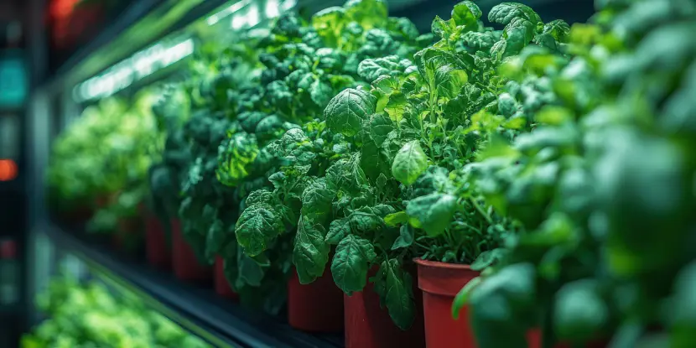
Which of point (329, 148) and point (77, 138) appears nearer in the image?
point (329, 148)

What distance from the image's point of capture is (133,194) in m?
2.31

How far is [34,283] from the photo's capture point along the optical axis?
427 cm

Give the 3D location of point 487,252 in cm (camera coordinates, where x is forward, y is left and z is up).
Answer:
(75, -16, -9)

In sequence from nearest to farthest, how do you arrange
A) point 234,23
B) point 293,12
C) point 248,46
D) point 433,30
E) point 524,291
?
point 524,291, point 433,30, point 293,12, point 248,46, point 234,23

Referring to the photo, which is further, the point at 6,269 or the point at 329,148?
the point at 6,269

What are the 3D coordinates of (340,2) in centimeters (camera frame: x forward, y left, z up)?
(167, 2, 44)

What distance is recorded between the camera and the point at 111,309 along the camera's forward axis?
238 centimetres

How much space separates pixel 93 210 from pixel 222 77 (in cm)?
189

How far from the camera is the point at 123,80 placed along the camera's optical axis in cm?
338

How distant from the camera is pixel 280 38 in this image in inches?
52.7

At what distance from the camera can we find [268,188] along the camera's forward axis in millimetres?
1161

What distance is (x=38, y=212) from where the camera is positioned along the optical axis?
4.22m

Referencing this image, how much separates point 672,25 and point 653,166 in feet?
0.37

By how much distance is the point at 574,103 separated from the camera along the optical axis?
0.55 metres

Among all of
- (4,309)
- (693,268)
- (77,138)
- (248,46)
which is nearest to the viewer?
(693,268)

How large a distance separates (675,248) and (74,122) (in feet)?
12.6

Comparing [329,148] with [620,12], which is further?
[329,148]

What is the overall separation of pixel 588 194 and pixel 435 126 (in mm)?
461

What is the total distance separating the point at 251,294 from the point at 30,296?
11.5 ft

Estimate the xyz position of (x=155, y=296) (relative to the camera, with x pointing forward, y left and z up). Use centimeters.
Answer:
(176, 52, -33)

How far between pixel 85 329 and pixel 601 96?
2041 millimetres

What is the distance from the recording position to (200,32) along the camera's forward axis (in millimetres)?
2232
